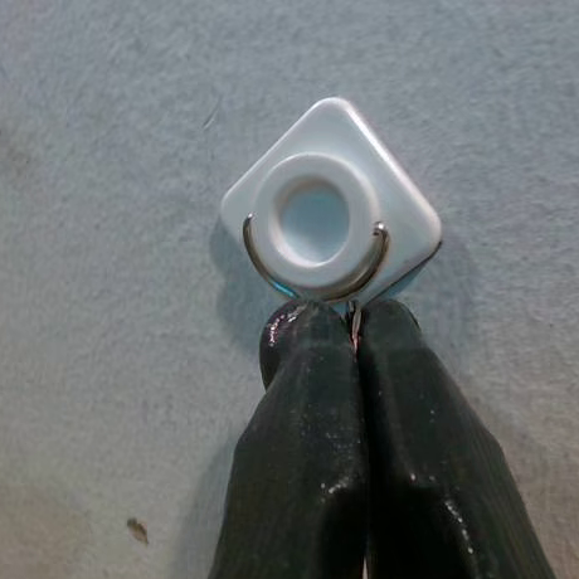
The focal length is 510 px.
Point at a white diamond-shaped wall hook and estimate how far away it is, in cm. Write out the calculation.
Position in the image: (329, 217)
Endpoints: (273, 146), (385, 290)
Apparent size = sqrt((385 - 273)**2 + (290 - 146)**2) = 182 px
Real size ~ 4.4 cm
Distance from the camera = focal length * real size / apparent size = 510 * 4.4 / 182 = 12.3 cm
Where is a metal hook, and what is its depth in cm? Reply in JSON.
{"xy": [331, 295], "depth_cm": 11.5}
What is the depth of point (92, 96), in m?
0.15
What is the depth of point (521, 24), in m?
0.10
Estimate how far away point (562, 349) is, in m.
0.11
